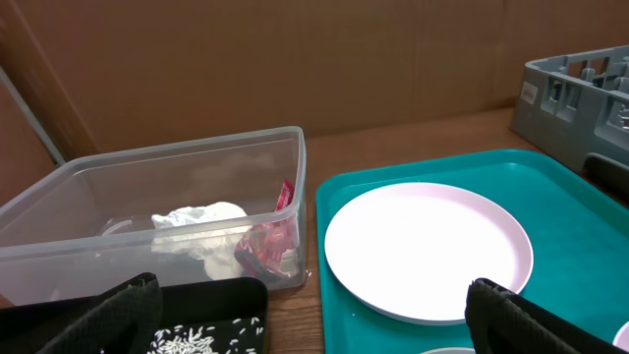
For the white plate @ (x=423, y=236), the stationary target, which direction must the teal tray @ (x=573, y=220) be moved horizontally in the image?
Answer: left
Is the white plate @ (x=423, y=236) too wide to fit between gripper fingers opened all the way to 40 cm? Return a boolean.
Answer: false
